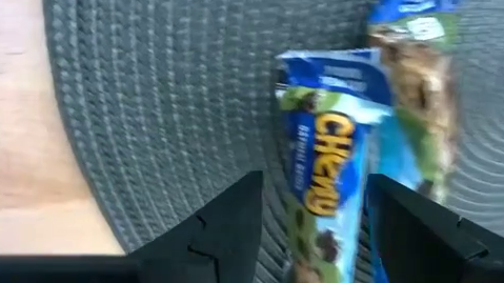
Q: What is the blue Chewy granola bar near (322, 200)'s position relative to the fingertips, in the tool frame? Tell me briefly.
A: Estimate: 0.0 centimeters left, 0.3 centimeters down and 0.2 centimeters back.
